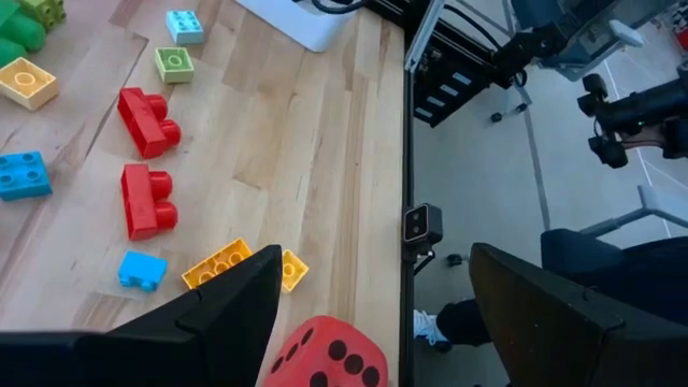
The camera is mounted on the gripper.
Turning the image 90 degrees counterclockwise, in which half would the red block at (146, 186) land, bottom or top? Format: JSON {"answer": "bottom"}
If I tell the robot to shift its gripper rightward in the camera frame, will that help it reach the yellow block at (234, 252)? Format: JSON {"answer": "no"}
For a viewer looking at a mirror reflection of this photo, which item sits on the right-hand side, the yellow block at (234, 252) or the blue block at (25, 182)? Format: JSON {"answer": "the blue block"}
Starting your eye at the blue block at (25, 182) in the image and moving it to the red block at (146, 186), does your gaze move left or right? Format: JSON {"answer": "right"}
